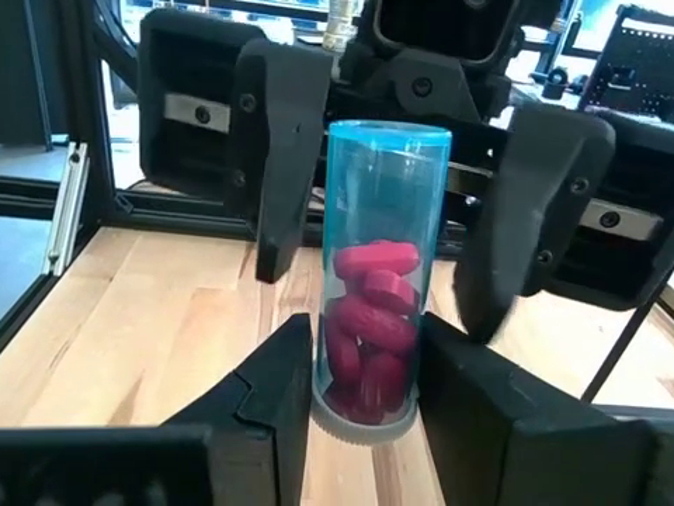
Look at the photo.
Give an estimate of the distance between the point at x=93, y=478 and the point at x=288, y=419.
(1) 0.038 m
(2) 0.024 m
1
Give an estimate of the distance between the point at x=638, y=225 and the point at x=423, y=101.
(1) 0.127 m
(2) 0.044 m
(3) 0.075 m
3
Give an estimate of the distance between the point at x=648, y=153 and the point at x=226, y=30.
(1) 0.133 m
(2) 0.062 m
1
Taking the point at x=638, y=225 as the reference, how far behind it is the point at x=558, y=378 in depth?
(1) 0.318 m
(2) 0.150 m
(3) 0.675 m
(4) 1.430 m
1
What depth does the camera see the point at x=288, y=419 at?
(1) 0.037 m
(2) 0.071 m
(3) 0.137 m
2
Does the point at x=423, y=101 lie farther from the camera than the point at x=93, y=478?
(1) No
(2) Yes
2
